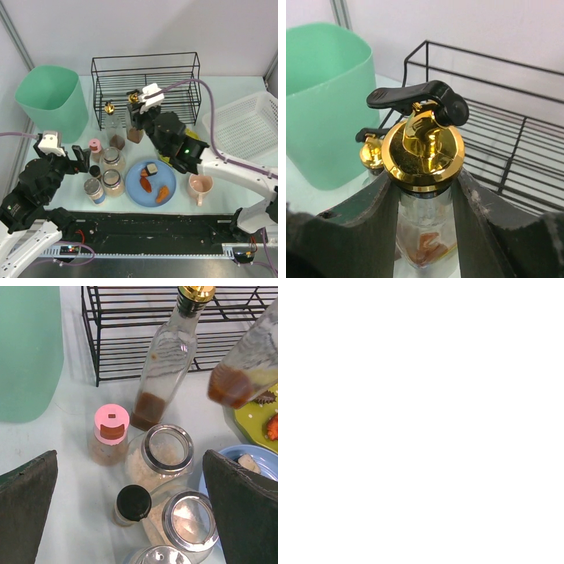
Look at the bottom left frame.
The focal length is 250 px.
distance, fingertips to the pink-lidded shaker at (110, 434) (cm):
17.7
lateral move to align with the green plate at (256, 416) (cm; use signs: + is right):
24.5
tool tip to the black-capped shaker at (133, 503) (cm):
15.4
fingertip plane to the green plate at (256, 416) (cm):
24.5
